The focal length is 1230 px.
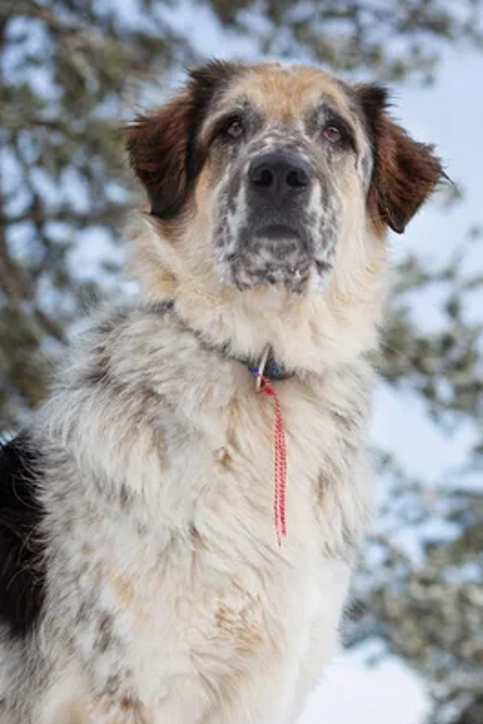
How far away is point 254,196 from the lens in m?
3.60

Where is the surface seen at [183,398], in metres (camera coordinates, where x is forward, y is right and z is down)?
(3.51, -0.17, 0.10)

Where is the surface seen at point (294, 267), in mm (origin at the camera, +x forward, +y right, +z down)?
(3613, 156, -279)

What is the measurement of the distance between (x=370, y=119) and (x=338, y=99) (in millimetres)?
211

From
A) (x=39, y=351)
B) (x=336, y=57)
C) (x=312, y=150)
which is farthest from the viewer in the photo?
(x=336, y=57)

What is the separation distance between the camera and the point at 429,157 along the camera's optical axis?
4.17 m

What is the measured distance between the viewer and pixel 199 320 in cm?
366

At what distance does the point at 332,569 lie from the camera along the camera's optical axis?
11.6 ft

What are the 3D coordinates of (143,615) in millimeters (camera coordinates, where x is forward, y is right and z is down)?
(3194, -256, 659)

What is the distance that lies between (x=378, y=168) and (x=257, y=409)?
1022 millimetres

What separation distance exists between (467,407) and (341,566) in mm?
7589

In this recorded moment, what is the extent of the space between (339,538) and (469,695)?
38.1ft

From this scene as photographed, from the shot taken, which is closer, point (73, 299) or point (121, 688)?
point (121, 688)

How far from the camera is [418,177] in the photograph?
4111 mm

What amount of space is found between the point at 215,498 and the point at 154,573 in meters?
0.28

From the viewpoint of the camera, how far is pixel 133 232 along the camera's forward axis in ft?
12.8

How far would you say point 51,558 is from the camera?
3.47 m

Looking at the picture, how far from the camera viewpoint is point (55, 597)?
3.41m

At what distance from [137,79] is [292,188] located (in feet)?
24.8

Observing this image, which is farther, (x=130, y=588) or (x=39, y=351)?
(x=39, y=351)

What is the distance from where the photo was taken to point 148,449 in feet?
11.3

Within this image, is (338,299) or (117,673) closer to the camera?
(117,673)

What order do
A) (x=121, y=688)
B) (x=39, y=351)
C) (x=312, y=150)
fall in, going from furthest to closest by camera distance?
(x=39, y=351), (x=312, y=150), (x=121, y=688)
